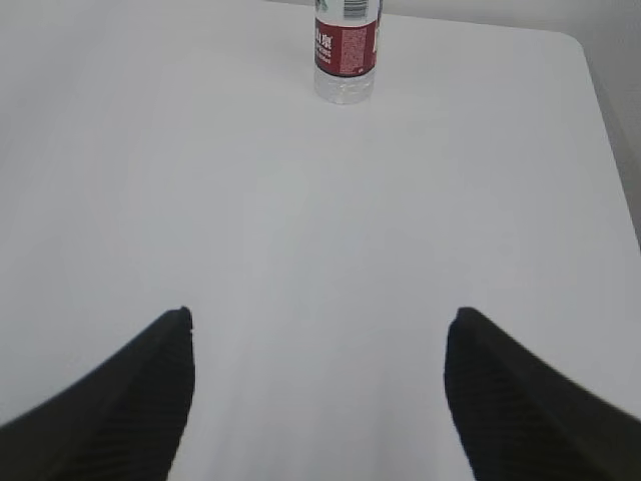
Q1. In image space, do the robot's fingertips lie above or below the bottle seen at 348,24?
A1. below

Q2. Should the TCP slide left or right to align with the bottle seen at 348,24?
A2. right

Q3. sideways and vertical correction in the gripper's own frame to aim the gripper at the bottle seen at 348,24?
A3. right by 35 mm, up by 52 mm

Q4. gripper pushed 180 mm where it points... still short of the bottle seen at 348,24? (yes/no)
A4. yes

